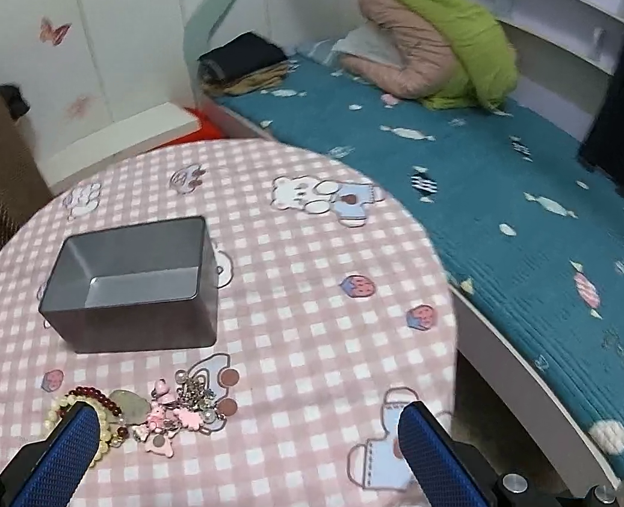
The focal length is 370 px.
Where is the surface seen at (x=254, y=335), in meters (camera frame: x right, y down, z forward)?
(-0.048, 0.069, 0.308)

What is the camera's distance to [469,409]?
36.92 inches

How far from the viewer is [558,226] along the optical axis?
85.3 cm

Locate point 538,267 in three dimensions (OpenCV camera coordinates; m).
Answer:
(0.527, 0.014, 0.745)

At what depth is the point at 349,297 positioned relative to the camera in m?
0.337

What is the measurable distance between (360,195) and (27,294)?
1.344 feet

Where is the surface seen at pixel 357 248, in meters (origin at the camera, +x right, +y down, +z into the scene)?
(0.047, -0.005, 0.380)

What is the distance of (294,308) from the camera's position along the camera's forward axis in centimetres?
32.8

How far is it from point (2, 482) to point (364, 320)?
29.4 cm

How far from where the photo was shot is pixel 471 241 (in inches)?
31.24

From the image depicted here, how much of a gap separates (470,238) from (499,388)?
0.334 m

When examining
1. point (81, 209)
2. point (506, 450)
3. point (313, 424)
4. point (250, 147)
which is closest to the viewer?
point (313, 424)

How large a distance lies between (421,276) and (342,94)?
3.814 feet

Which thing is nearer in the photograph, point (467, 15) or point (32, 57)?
point (32, 57)

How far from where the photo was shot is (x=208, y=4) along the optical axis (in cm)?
125.0

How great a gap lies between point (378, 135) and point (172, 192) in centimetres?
81.7

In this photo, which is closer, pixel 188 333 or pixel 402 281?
pixel 188 333

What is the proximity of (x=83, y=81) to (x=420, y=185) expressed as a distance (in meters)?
1.269

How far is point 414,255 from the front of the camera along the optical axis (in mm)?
375

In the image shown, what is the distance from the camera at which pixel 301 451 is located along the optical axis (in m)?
0.240

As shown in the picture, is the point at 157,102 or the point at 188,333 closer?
the point at 188,333

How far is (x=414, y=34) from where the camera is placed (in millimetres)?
1164

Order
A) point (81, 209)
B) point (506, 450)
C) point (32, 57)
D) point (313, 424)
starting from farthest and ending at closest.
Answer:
point (32, 57) → point (506, 450) → point (81, 209) → point (313, 424)
